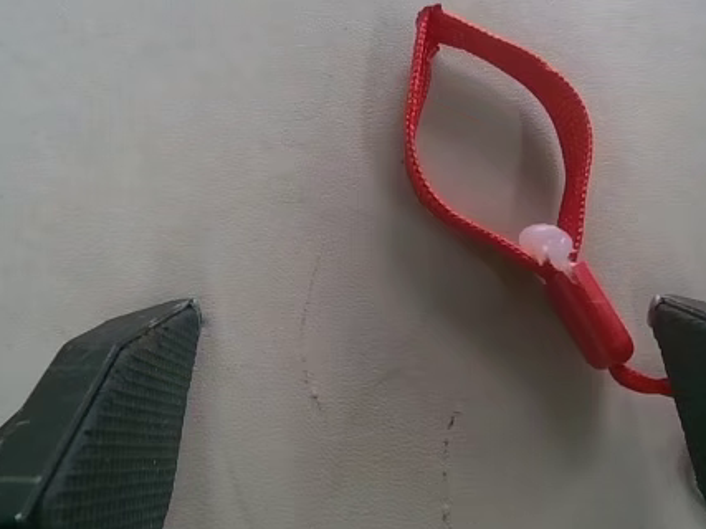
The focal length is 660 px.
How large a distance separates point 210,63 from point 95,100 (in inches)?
0.83

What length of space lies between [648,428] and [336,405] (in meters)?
0.050

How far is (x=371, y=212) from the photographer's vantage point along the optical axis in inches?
4.38

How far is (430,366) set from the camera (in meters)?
0.103

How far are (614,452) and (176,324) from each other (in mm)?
70

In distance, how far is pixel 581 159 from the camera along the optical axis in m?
0.110

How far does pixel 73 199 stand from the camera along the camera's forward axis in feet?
0.358

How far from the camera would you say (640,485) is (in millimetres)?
99

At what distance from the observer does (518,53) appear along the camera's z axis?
0.382 feet

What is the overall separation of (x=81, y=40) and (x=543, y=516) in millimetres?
113

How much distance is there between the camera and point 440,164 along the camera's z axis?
11.4 centimetres

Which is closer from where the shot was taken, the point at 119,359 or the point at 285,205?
the point at 119,359

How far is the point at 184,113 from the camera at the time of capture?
4.57 inches

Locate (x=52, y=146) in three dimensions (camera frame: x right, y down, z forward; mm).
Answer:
(-51, -20, 112)

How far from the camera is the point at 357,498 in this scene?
0.315ft

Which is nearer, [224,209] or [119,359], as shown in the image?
[119,359]

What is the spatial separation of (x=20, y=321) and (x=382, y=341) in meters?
0.056

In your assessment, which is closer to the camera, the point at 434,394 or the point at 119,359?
the point at 119,359

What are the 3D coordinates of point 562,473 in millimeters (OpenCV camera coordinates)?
(33, 33, 99)

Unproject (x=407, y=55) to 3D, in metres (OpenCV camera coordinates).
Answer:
(0.010, -0.039, 0.123)
